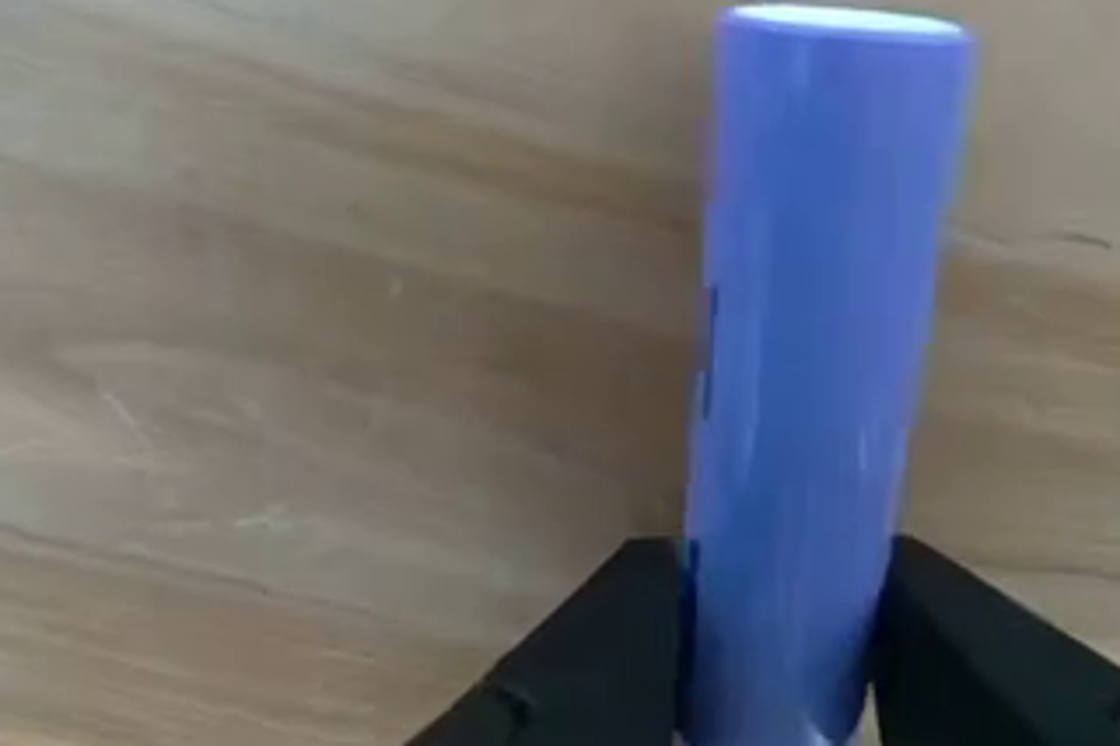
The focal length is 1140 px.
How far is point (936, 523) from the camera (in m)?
0.098
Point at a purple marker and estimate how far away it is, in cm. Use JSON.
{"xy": [845, 82], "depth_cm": 7.3}
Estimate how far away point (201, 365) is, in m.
0.092
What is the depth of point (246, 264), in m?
0.089
